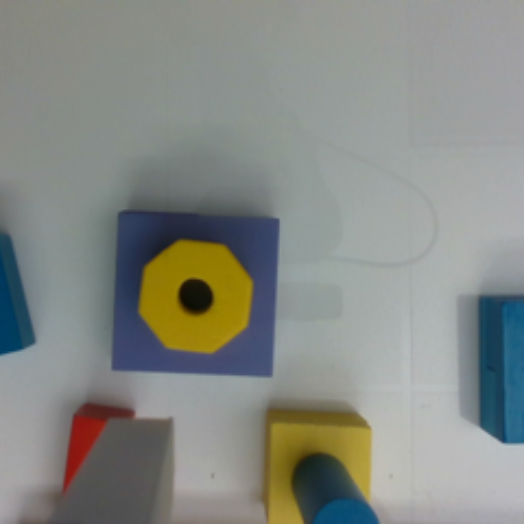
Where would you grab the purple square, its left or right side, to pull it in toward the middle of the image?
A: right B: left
A

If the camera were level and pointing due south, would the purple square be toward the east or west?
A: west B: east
B

